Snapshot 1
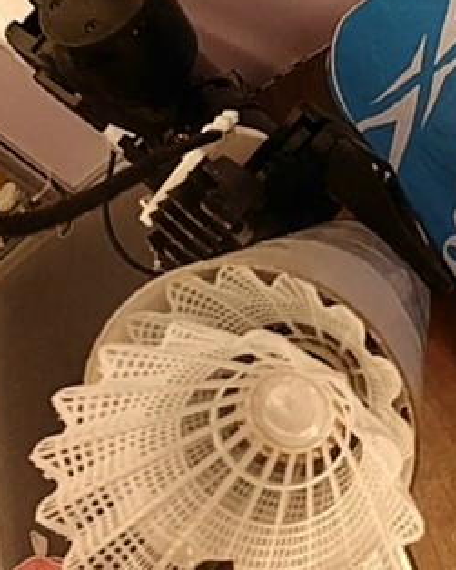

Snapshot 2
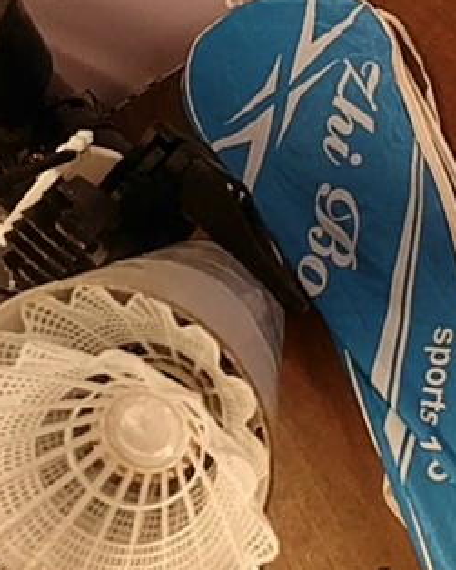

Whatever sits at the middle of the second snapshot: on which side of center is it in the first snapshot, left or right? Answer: right
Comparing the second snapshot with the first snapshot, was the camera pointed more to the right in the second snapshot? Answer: yes
